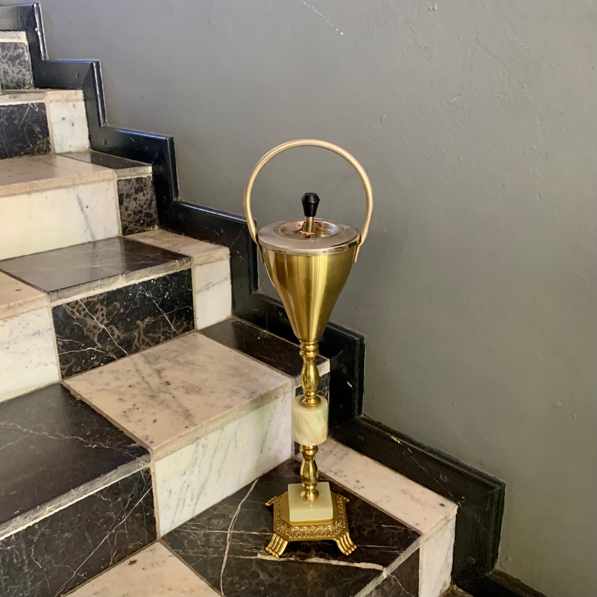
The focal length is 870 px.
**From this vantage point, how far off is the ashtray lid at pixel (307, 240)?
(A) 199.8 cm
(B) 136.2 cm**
B

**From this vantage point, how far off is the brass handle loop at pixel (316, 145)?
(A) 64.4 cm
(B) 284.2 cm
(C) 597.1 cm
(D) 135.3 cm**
D

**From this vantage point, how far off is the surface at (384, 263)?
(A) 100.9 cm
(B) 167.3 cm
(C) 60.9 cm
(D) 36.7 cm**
B

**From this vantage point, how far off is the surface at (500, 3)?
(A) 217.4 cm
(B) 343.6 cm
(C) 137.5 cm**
C

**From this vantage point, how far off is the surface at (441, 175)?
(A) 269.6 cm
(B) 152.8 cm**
B

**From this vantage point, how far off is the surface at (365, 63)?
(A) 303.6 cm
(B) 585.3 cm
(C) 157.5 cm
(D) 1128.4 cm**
C

